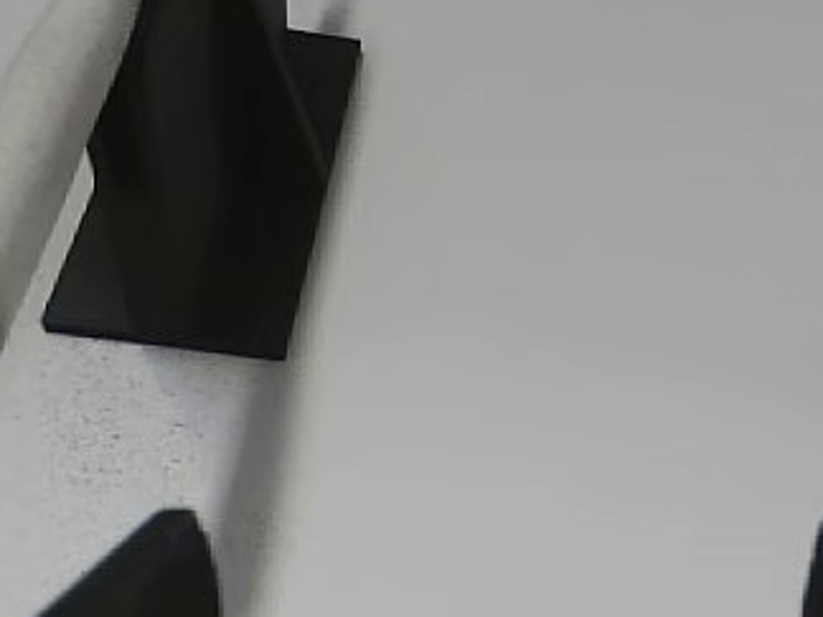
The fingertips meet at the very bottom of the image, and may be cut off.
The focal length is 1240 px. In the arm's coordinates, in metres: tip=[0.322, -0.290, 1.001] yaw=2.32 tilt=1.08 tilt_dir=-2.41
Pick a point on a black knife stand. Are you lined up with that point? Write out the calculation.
Black knife stand: pixel (212, 112)
Where the gripper would land if lowered vertically: below the picture
Error right in the picture ≈ -0.086 m
Error up in the picture ≈ 0.248 m
Picture right, in the arm's axes = (cos(yaw), sin(yaw)) = (cos(2.32), sin(2.32)) = (-0.681, 0.732)
Picture up, in the arm's axes = (-sin(yaw), cos(yaw)) = (-0.732, -0.681)
Move = error right × picture right + error up × picture up = -0.086 × (-0.681, 0.732) + 0.248 × (-0.732, -0.681) = (-0.123, -0.232) m
Goal = tip + move = (0.322, -0.290) + (-0.123, -0.232) = (0.199, -0.522) m
Length of the move = √((-0.123)² + (-0.232)²) = 0.263 m
Lined up (within 0.02 m)? 0.263 ≥ 0.02, so no
